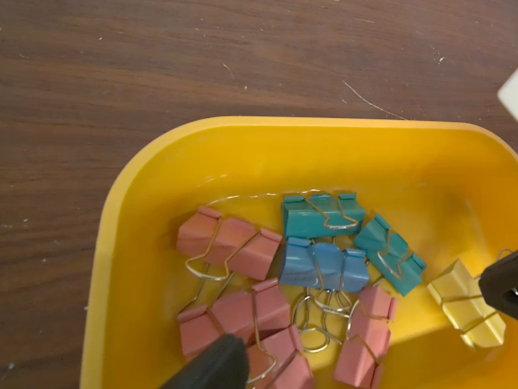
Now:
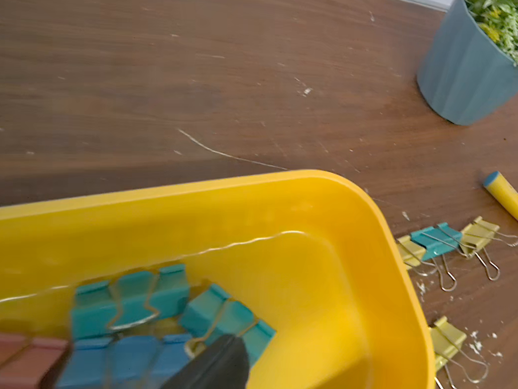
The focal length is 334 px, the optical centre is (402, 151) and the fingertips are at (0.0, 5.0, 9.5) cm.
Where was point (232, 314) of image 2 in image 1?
[394, 243]
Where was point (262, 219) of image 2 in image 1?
[418, 166]
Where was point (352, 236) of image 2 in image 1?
[493, 193]
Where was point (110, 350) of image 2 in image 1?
[311, 250]
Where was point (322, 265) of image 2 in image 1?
[460, 217]
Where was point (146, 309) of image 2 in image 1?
[345, 219]
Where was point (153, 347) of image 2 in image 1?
[340, 255]
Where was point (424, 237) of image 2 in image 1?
out of view
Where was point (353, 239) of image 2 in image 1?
[495, 195]
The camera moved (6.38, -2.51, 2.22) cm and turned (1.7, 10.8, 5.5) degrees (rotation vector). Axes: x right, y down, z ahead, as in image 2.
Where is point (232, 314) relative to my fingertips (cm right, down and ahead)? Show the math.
Match in image 1: (394, 243)
Lens distortion: small
Corrected for the turn = (394, 243) rotated by (-1.7, -10.8, -5.5) degrees = (339, 259)
Parallax in x = 339 - 232 = 107 px
Pixels from centre = 339 - 402 = -63 px
Depth = (focal length * move right - pixels from centre * move ahead) / parallax = (334 * 6.38 - (-63) * 2.22) / 107 = (2130.92 - (-139.86)) / 107 = 2270.78 / 107 = 21.2 cm
Right of the camera ≈ -10.8 cm
Down from the camera ≈ 9.6 cm
From the fingertips = (right, down, depth) - fingertips = (-10.8, 9.6, 21.2) - (0.0, 5.0, 9.5) = (-10.8, 4.6, 11.7) cm
Between the fingers? no
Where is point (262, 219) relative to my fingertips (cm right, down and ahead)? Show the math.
Match in image 1: (418, 166)
Lens distortion: small
Corrected for the turn = (418, 166) rotated by (-1.7, -10.8, -5.5) degrees = (357, 178)
Parallax in x = 357 - 262 = 95 px
Pixels from centre = 357 - 402 = -45 px
Depth = (focal length * move right - pixels from centre * move ahead) / parallax = (334 * 6.38 - (-45) * 2.22) / 95 = (2130.92 - (-99.9)) / 95 = 2230.82 / 95 = 23.5 cm
Right of the camera ≈ -9.8 cm
Down from the camera ≈ 4.4 cm
From the fingertips = (right, down, depth) - fingertips = (-9.8, 4.4, 23.5) - (0.0, 5.0, 9.5) = (-9.8, -0.6, 14.0) cm
Between the fingers? no
